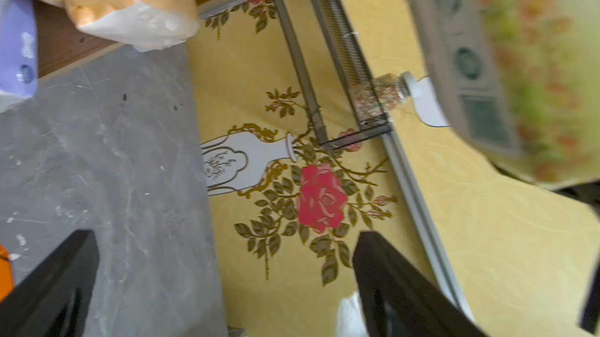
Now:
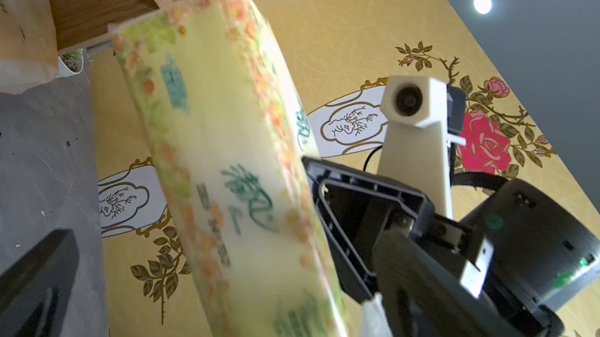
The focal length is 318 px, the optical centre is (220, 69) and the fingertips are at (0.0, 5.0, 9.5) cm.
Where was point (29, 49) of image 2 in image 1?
[181, 1]
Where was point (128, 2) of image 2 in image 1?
out of view
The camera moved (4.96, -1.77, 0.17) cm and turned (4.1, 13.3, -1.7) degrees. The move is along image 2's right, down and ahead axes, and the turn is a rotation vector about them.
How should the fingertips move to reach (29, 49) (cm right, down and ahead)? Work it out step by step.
In image 1: (181, 1)
Lens distortion: small
Corrected for the turn = (181, 1) rotated by (-4.1, -13.3, 1.7) degrees = (105, 19)
Disparity in x = 105 - 29 = 76 px
Pixels from centre = 105 - 220 = -115 px
Depth = (focal length * move right - pixels from centre * move ahead) / disparity = (318 * 4.96 - (-115) * 0.17) / 76 = (1577.28 - (-19.55)) / 76 = 1596.83 / 76 = 21.0 cm
Right of the camera = (x - centre x) * depth / focal length = (29 - 220) * 21.0 / 318 = -12.6 cm
Down from the camera = (y - centre y) * depth / focal length = (49 - 69) * 21.0 / 318 = -1.3 cm
From the fingertips = (right, down, depth) - fingertips = (-12.6, -1.3, 21.0) - (0.0, 5.0, 9.5) = (-12.6, -6.3, 11.5) cm
Between the fingers? no
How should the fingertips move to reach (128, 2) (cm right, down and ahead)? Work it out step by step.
In image 1: out of view, so can't triangulate
Estimated depth: about 25.7 cm
Right of the camera: about -7.5 cm
Down from the camera: about -5.1 cm
From the fingertips = (right, down, depth) - fingertips = (-7.5, -5.1, 25.7) - (0.0, 5.0, 9.5) = (-7.5, -10.1, 16.2) cm
Between the fingers? no
